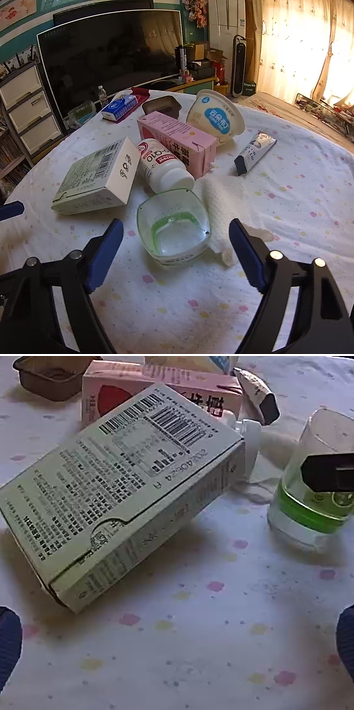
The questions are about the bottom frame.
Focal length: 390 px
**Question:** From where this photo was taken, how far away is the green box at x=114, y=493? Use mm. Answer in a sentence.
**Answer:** Relative to the camera, the green box at x=114, y=493 sits at a depth of 179 millimetres.

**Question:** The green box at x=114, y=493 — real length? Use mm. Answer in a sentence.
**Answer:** From one end to the other, the green box at x=114, y=493 is roughly 117 millimetres.

